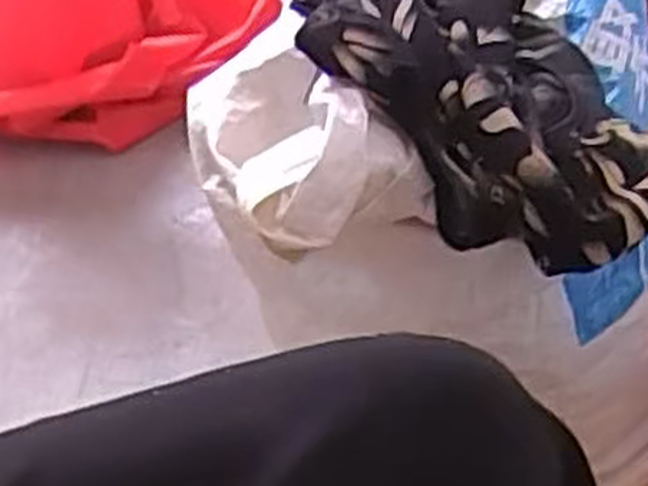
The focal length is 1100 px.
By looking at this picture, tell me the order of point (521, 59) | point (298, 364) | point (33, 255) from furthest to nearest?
point (33, 255)
point (521, 59)
point (298, 364)

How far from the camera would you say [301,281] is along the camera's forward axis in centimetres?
74.0

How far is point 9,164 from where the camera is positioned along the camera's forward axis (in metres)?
1.40

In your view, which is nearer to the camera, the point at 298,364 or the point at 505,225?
the point at 298,364

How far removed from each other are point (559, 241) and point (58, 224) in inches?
32.48

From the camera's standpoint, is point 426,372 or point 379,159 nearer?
point 426,372

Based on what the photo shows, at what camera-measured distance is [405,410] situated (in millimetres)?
430

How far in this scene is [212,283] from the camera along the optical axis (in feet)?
3.86

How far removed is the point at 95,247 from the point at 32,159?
208mm

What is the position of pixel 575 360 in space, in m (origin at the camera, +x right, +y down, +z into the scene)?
(0.172, 0.080, 0.744)

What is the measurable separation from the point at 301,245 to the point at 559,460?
0.725 ft

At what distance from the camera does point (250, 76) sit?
2.456 ft

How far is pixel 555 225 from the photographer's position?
1.940ft

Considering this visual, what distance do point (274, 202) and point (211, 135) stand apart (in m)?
0.12

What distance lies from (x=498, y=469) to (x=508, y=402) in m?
0.03

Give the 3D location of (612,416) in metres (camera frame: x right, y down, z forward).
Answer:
(0.210, 0.126, 0.792)

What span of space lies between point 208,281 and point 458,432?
0.77 meters

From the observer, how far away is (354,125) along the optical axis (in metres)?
0.61

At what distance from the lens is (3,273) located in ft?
3.95

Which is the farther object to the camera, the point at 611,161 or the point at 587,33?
the point at 587,33

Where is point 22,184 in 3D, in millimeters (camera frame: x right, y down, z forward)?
(-363, -72, 1364)

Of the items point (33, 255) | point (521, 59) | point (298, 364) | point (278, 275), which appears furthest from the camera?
point (33, 255)

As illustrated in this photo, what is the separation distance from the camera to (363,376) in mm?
425
